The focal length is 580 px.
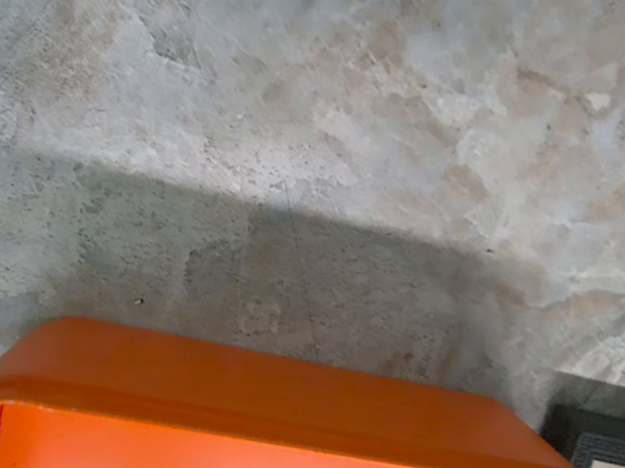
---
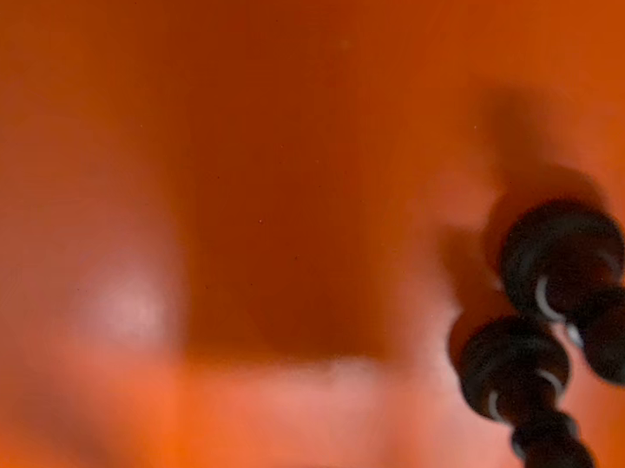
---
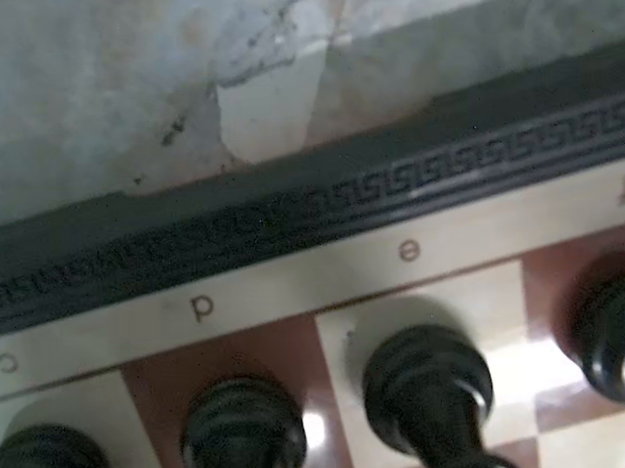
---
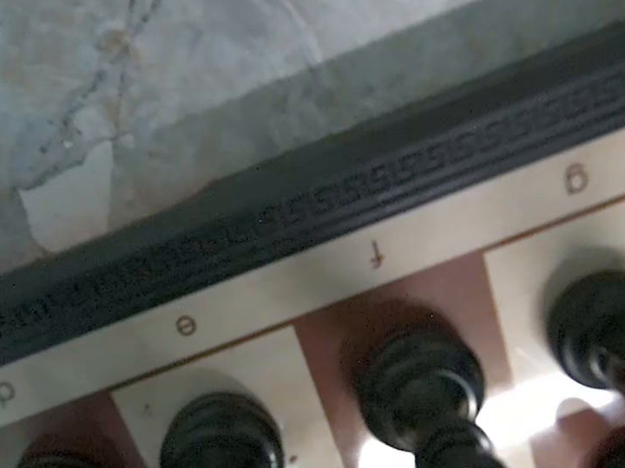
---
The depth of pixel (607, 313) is 3 inches.
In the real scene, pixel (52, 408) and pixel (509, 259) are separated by 3 inches, point to point.
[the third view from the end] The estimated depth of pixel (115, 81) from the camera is 3 inches.
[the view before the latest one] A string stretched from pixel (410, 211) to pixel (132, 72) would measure 2 inches.
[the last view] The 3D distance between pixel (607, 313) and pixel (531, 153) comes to 1 inch.
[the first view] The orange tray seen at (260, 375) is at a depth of 7 inches.
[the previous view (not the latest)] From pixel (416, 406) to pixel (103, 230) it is 2 inches.
